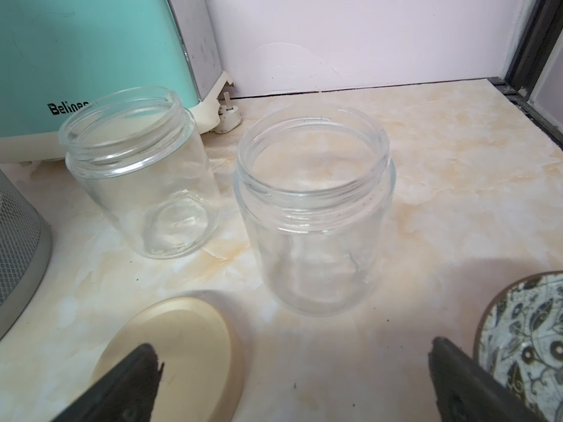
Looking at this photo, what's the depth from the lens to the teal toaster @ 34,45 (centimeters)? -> 27.2 centimeters
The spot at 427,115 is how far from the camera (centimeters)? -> 33.7 centimeters
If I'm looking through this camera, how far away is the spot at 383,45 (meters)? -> 0.420 meters
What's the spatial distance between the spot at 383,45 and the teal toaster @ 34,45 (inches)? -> 17.1 inches
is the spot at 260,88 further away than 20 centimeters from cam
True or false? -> true
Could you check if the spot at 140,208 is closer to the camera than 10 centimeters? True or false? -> false
